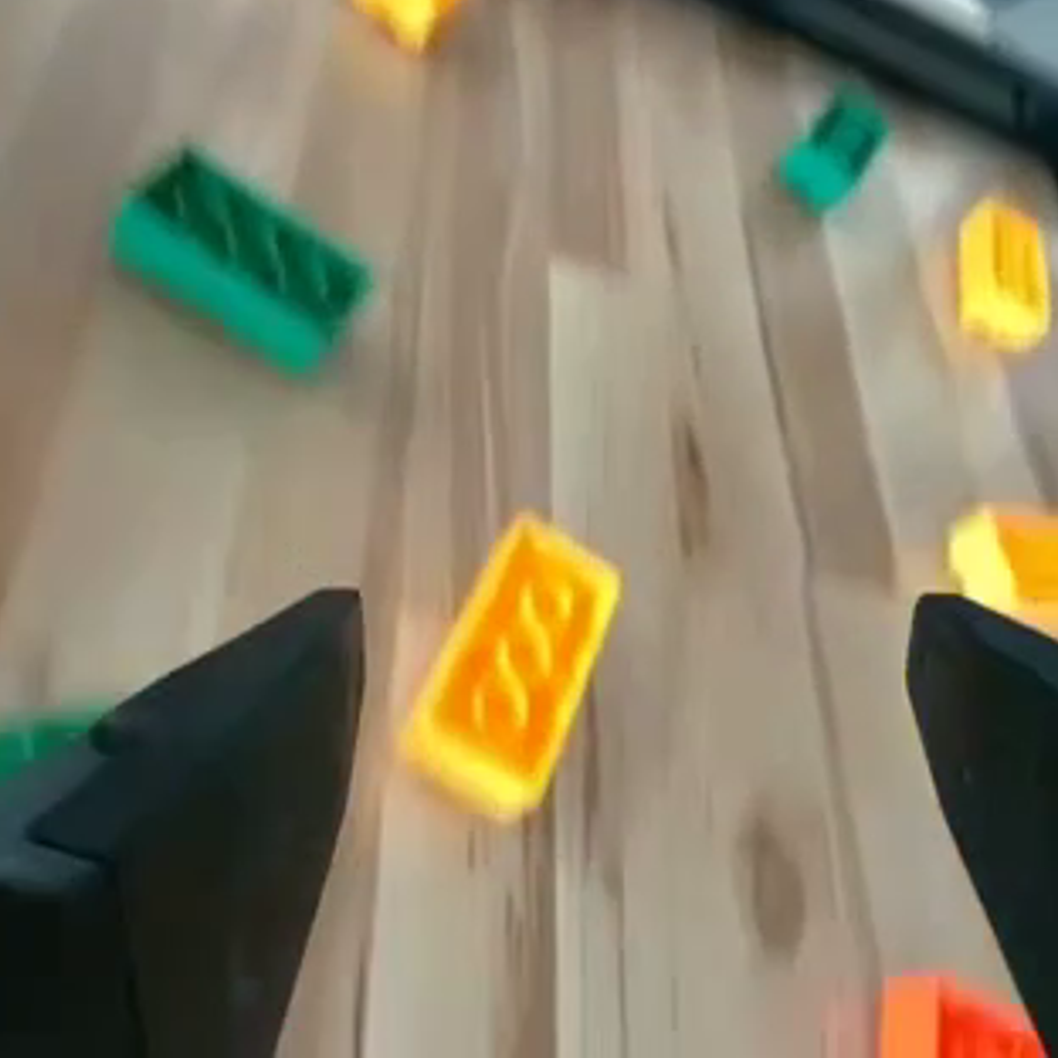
Grasp planning: width of the orange block at column 506, row 662 in inches? Return JSON.

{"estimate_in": 1.4}

If you measured the orange block at column 506, row 662 with a tape, what would you get along its longest side in inches? Return JSON.

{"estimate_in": 2.8}

